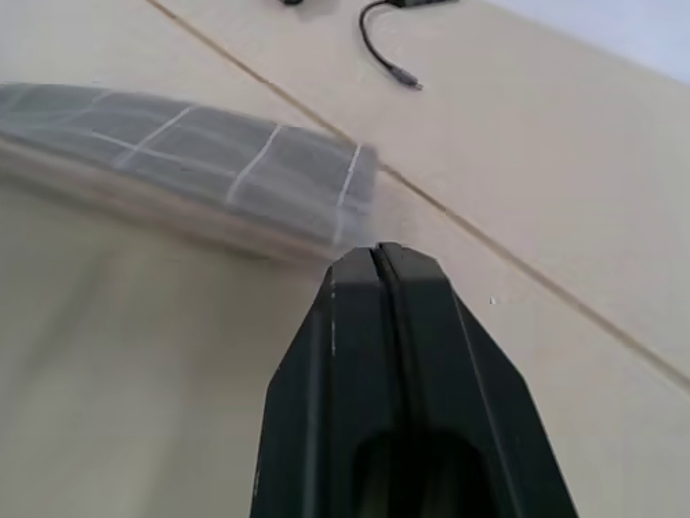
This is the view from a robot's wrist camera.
The extra depth of the point at column 602, row 361 over the point at column 422, row 317 is 15.7 cm.
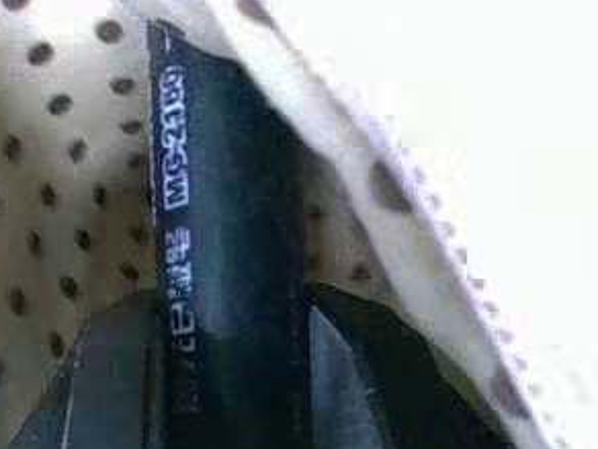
The extra depth of the point at column 173, row 56 over the point at column 504, row 249 is 2.9 cm.
